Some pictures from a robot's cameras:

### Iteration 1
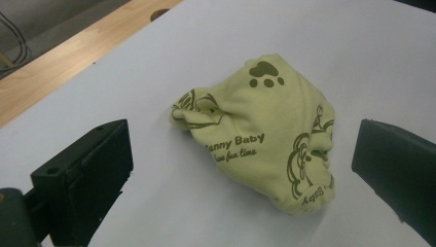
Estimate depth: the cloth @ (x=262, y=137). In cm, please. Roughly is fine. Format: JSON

{"estimate_cm": 16}

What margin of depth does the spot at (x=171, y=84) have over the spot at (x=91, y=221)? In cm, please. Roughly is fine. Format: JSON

{"estimate_cm": 22}


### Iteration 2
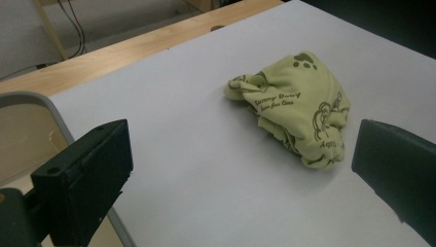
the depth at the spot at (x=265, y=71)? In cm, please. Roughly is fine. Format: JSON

{"estimate_cm": 27}

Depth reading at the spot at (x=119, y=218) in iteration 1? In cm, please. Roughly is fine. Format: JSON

{"estimate_cm": 20}

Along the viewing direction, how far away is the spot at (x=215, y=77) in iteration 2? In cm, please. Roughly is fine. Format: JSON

{"estimate_cm": 36}

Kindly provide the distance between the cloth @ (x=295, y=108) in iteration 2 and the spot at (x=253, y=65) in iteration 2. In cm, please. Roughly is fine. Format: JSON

{"estimate_cm": 19}

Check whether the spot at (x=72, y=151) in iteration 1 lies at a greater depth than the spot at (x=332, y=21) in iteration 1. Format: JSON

{"estimate": false}

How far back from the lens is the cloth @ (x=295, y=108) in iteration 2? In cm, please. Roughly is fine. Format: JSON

{"estimate_cm": 22}

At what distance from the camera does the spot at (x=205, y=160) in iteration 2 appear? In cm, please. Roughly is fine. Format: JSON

{"estimate_cm": 26}

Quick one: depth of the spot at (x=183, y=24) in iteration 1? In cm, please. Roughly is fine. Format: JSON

{"estimate_cm": 34}

